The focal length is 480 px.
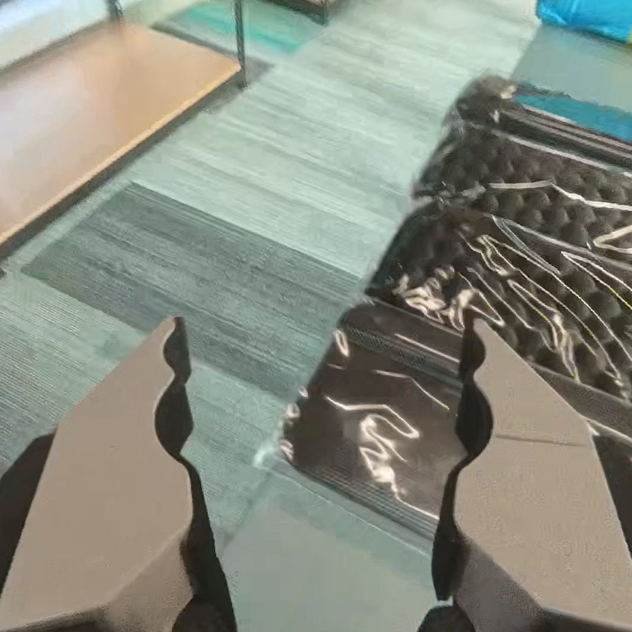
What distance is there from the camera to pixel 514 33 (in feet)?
8.248

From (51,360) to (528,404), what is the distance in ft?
4.099

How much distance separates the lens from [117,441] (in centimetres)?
8.7

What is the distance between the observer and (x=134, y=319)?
123.5 centimetres

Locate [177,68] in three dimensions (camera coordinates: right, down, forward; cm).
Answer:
(-50.5, -88.2, 186.8)

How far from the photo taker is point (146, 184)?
5.178 ft

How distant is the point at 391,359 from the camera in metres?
0.224

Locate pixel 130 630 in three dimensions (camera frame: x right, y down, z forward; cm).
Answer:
(-2.5, 4.3, 6.1)

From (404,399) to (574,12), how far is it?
0.513m

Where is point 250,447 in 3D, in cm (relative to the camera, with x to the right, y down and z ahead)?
(-14.3, 30.2, 103.3)

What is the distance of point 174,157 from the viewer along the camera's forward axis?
1.675 m

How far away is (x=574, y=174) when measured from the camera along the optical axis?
322mm

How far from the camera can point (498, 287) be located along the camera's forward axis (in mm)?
256

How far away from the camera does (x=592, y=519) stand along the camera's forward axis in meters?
0.069
